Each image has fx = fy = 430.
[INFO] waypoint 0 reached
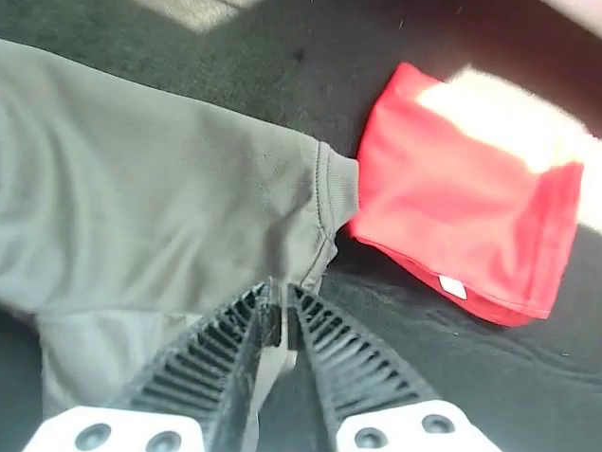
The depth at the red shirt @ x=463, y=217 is 313 mm.
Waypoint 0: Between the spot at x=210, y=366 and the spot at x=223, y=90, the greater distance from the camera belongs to the spot at x=223, y=90.
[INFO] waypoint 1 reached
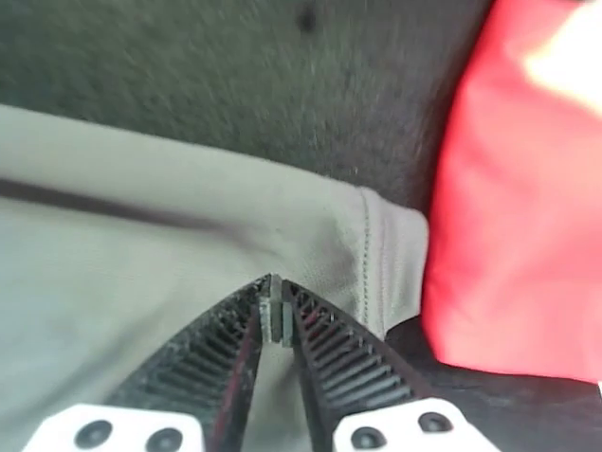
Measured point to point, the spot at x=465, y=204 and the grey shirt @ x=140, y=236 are 119 mm apart.
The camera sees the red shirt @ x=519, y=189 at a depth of 160 mm.
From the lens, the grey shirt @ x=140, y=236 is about 152 mm away.
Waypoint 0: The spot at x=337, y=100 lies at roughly 323 mm from the camera.
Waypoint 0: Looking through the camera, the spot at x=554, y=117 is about 371 mm away.
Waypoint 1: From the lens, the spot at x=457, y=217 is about 163 mm away.
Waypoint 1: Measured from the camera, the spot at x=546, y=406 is 189 mm away.
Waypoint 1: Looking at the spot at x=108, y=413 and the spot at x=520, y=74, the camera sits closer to the spot at x=108, y=413.
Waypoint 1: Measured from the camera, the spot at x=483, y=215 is 160 mm away.
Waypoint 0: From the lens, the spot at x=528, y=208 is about 339 mm away.
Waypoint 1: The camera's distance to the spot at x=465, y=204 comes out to 162 mm.
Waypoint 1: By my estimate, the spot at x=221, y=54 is 167 mm from the camera.
